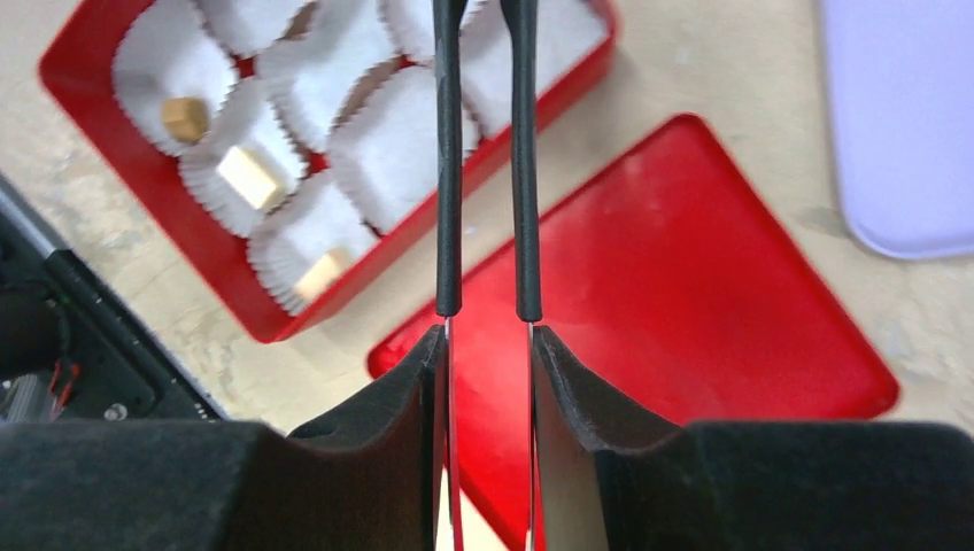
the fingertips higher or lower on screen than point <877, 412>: higher
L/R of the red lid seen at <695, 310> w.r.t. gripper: right
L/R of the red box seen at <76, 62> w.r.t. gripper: left
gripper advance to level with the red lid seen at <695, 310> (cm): 8.5
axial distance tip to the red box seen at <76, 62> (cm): 18.6
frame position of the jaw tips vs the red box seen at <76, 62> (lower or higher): lower
